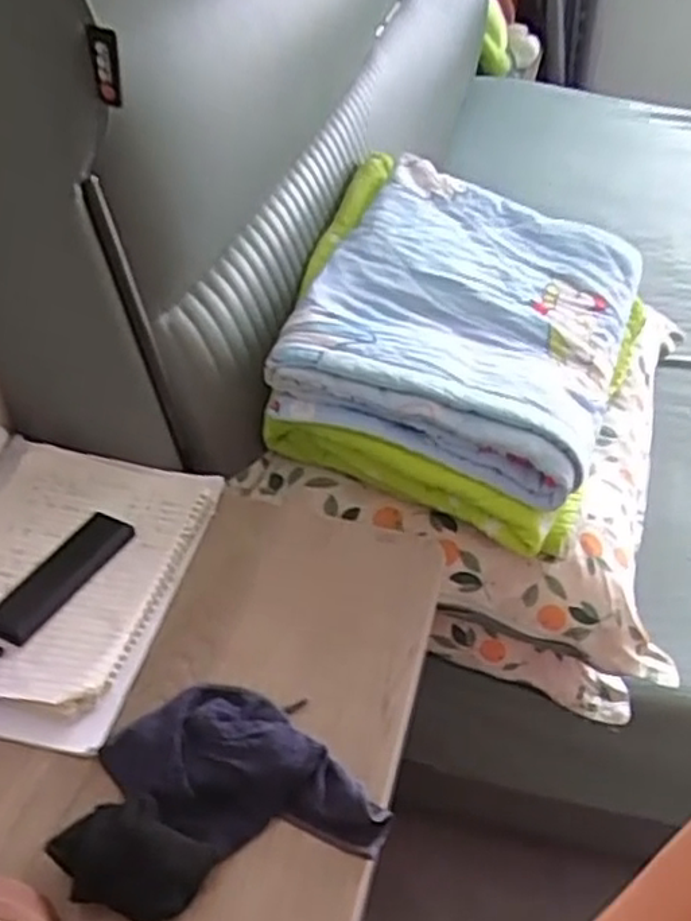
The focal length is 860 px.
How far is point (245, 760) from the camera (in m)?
0.58
